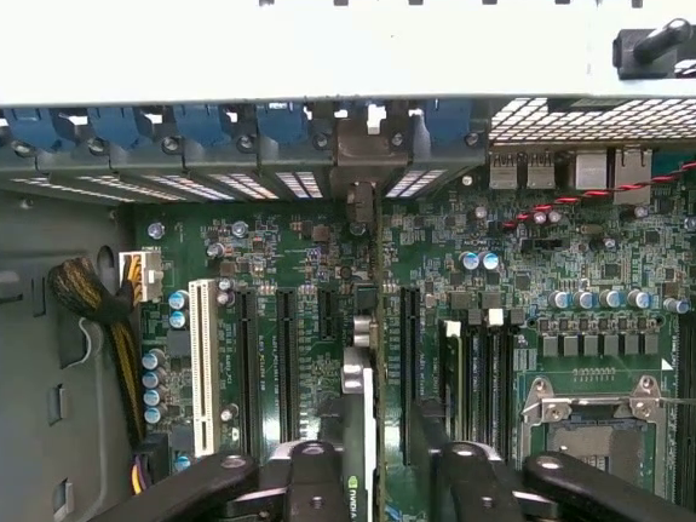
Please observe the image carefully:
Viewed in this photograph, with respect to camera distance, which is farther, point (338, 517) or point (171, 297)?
point (171, 297)

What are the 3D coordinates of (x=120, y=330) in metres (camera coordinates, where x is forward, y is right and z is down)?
(0.217, -0.104, 0.032)

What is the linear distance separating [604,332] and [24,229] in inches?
10.23

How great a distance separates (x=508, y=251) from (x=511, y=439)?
0.316 ft

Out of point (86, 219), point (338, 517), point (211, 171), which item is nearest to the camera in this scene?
point (338, 517)

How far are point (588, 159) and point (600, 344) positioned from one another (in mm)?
94

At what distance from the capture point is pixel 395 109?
0.13m

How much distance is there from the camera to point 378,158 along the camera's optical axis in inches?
5.16

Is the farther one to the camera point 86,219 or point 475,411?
point 475,411

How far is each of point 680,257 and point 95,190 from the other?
27.1 cm

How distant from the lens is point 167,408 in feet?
0.78

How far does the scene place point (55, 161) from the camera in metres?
0.13

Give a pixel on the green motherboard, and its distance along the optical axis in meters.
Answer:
(546, 264), 0.240 meters

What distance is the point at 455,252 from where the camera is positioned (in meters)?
0.24

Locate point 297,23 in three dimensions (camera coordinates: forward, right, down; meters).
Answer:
(0.088, -0.009, -0.043)

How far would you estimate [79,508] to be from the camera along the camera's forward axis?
0.19m

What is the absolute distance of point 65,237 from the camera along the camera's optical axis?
7.47 inches

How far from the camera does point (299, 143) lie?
5.05 inches

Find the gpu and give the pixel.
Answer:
(358,437)
